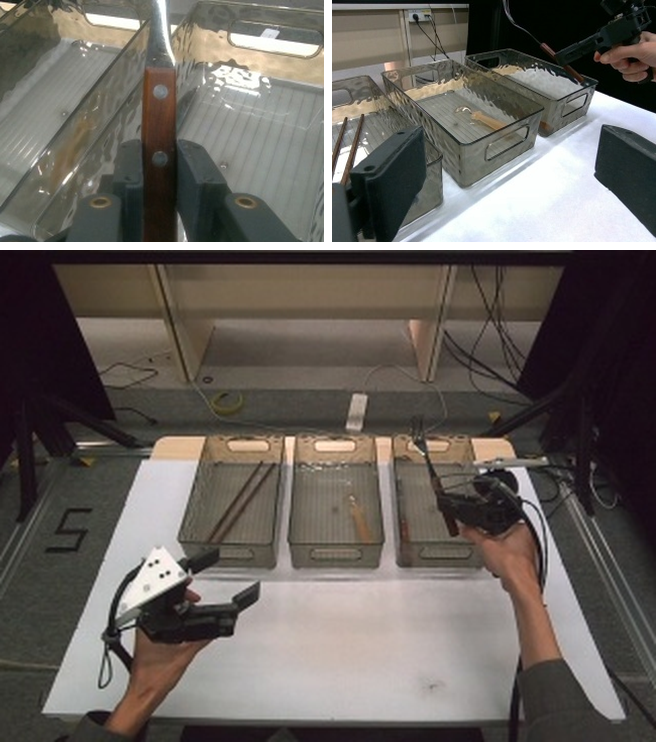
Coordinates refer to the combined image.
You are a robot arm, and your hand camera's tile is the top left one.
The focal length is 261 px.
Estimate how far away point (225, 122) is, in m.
0.260
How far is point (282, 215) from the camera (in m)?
0.201
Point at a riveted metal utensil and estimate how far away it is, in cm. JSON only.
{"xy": [158, 119], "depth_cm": 8.6}
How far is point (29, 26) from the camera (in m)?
0.316
